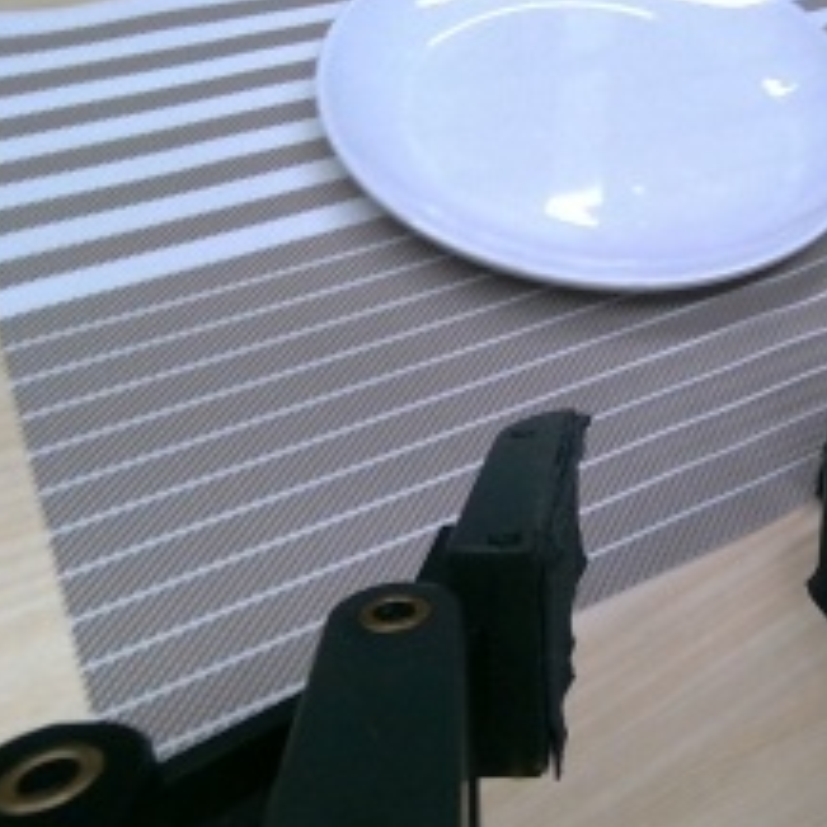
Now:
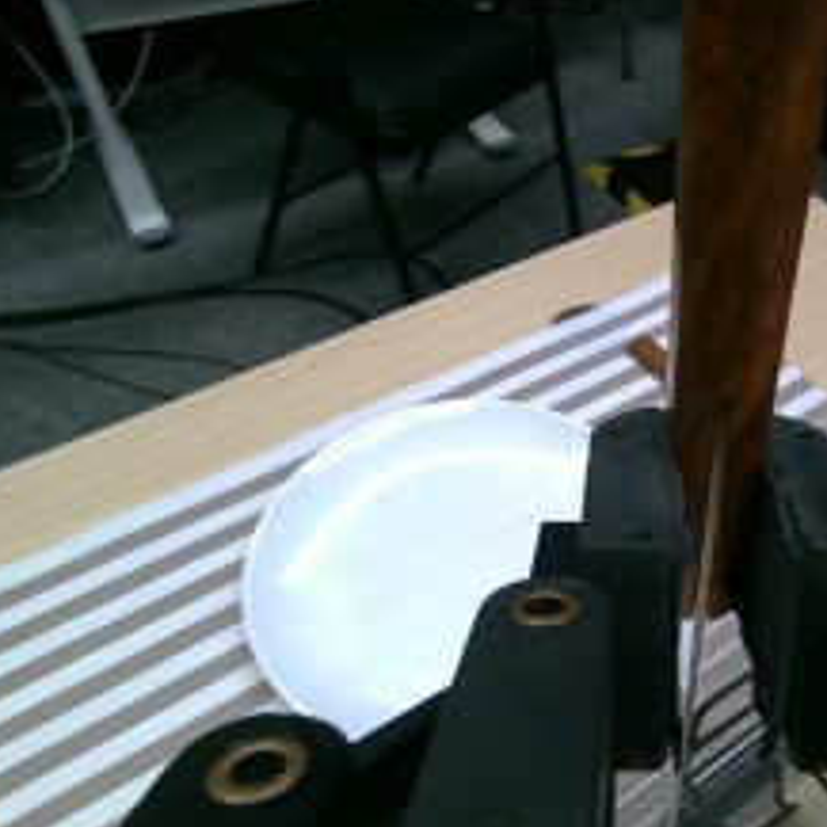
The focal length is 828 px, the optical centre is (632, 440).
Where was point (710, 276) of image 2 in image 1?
moved
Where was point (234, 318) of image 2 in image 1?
hidden
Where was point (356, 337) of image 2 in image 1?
out of view
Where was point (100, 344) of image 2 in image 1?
hidden
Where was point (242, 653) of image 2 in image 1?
[312, 149]
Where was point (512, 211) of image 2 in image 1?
out of view
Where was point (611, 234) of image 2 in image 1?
out of view
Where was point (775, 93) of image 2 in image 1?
moved
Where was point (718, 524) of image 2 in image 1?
moved
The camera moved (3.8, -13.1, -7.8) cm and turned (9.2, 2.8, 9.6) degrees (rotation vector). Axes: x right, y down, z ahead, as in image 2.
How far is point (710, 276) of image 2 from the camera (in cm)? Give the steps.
In image 1: it moved, so can't triangulate
Estimated depth ≈ 7.7 cm
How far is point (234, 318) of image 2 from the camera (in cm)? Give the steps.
In image 1: hidden, so can't triangulate
Estimated depth ≈ 144.8 cm
